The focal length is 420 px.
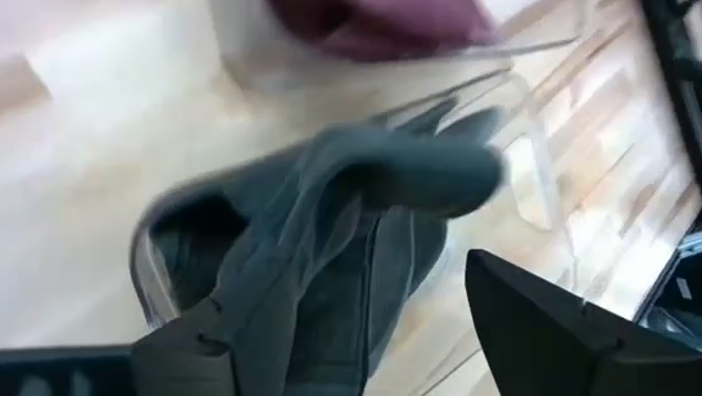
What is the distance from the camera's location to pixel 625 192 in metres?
0.55

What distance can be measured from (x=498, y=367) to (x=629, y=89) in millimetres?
609

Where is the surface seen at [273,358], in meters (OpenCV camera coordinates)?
(-0.015, 0.032, 0.083)

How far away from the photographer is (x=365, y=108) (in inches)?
13.46

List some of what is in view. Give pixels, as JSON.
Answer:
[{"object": "hat", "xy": [347, 202]}]

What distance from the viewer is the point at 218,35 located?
0.28 metres

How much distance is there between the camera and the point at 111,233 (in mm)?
250

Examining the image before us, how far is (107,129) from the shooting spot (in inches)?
9.84

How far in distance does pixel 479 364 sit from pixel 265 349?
37.7cm

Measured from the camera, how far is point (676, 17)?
0.59 metres

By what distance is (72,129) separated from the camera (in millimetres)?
241

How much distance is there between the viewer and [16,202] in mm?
227

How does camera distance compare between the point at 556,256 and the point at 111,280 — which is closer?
the point at 111,280

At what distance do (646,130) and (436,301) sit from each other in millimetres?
436

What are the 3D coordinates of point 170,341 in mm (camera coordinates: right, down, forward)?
(-26, 21, 60)

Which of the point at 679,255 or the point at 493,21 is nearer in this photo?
the point at 493,21

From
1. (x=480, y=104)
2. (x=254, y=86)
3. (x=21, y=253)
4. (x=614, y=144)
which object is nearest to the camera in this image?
(x=21, y=253)

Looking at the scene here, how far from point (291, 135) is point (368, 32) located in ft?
0.35
